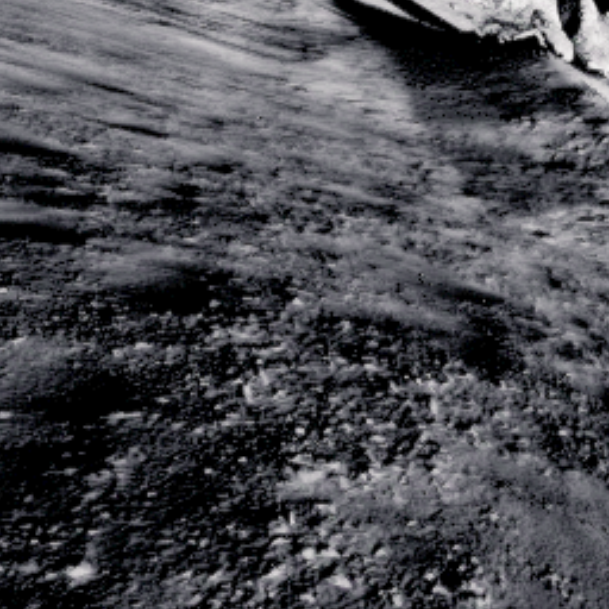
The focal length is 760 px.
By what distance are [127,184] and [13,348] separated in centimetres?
344

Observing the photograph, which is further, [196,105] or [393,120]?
[393,120]

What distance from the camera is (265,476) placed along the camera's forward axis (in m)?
2.92

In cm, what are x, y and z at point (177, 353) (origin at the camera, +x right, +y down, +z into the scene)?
(-55, 20, 371)

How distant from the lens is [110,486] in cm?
263

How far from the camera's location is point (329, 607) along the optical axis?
2365 mm

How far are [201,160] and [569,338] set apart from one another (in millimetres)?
4255

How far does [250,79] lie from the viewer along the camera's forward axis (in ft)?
49.7

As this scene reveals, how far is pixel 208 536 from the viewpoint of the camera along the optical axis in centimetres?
251

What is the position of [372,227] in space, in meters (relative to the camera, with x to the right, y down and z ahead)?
(0.76, -0.86, 8.27)

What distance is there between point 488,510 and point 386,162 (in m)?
9.81

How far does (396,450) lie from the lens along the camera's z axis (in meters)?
3.46

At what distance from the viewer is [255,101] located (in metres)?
13.3

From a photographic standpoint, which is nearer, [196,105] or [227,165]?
[227,165]

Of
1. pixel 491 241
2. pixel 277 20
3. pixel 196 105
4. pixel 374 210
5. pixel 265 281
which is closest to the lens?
pixel 265 281

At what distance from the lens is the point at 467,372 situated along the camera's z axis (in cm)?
485

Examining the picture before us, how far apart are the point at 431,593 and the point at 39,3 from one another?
14.1 meters

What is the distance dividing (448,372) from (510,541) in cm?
177

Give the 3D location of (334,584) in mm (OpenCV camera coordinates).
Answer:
(113, 826, 2472)

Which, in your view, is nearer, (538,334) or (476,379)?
(476,379)

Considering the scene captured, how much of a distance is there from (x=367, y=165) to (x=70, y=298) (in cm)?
835

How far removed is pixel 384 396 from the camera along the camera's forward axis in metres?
4.01

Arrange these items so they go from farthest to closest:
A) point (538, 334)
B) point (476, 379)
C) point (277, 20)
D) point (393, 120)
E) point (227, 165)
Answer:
point (277, 20), point (393, 120), point (227, 165), point (538, 334), point (476, 379)
